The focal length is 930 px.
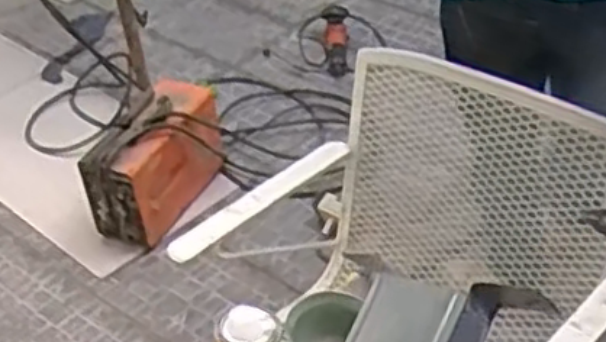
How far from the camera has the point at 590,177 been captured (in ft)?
4.65

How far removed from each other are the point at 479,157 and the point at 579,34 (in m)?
0.27

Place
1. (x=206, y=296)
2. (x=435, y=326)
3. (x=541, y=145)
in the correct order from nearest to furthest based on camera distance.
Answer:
(x=435, y=326), (x=541, y=145), (x=206, y=296)

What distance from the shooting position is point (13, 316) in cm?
235.0

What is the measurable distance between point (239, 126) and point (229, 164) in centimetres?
25.0

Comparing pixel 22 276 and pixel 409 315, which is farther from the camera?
pixel 22 276

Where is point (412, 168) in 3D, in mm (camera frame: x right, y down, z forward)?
(197, -3, 1662)

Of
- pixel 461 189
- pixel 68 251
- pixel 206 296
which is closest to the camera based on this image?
pixel 461 189

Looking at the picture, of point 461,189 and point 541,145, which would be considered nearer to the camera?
point 541,145

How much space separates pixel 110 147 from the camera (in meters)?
2.34

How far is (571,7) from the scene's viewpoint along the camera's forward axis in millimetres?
1523

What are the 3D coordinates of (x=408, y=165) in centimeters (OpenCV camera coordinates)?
(18.9, -0.8, 166.7)

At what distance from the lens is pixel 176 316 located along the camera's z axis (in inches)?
88.57

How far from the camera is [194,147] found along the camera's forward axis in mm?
2522

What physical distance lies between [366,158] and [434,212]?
0.16m

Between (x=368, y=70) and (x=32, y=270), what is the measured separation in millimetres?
1281

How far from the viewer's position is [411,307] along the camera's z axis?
0.55 m

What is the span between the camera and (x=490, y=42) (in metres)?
1.61

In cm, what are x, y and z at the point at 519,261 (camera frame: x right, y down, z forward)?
(36.4, 15.2, 154.1)

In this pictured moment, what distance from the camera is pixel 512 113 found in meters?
1.49

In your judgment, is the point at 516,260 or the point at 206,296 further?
the point at 206,296

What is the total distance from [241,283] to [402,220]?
74.7 centimetres

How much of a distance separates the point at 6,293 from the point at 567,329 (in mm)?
1623
